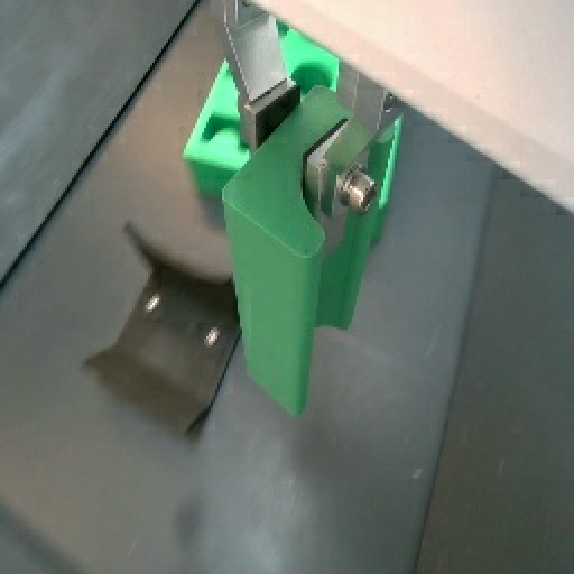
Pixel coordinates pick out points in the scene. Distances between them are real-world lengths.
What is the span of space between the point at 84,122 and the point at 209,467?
38.9 centimetres

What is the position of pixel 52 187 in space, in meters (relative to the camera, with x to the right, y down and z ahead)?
(-0.294, -0.097, 0.448)

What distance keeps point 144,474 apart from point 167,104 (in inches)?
14.97

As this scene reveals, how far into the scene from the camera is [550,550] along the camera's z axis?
219mm

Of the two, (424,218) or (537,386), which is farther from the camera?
(424,218)

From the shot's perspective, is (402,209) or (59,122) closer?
(402,209)

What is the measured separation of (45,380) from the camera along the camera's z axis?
0.370 m

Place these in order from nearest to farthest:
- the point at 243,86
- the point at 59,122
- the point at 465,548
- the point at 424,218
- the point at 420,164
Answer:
the point at 243,86
the point at 465,548
the point at 424,218
the point at 420,164
the point at 59,122

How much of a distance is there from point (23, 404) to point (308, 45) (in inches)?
17.89

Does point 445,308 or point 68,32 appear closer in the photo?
point 445,308

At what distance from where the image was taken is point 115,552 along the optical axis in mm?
306

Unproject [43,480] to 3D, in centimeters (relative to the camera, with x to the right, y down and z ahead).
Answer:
(-22.8, 14.0, 33.3)

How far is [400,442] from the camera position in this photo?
0.317 m

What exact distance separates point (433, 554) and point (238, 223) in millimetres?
263

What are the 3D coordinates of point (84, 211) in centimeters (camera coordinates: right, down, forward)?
(-25.3, -7.3, 44.8)

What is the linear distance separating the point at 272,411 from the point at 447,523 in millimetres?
161

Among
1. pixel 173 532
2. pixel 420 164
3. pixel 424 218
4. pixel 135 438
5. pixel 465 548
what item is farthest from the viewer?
pixel 420 164

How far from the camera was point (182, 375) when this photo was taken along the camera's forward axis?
0.351 m

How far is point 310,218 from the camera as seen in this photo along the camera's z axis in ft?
0.395

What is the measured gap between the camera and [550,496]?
230 mm

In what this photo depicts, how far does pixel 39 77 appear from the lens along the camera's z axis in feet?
1.474

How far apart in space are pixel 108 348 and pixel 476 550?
1.149 ft

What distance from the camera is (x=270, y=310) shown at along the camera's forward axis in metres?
0.145
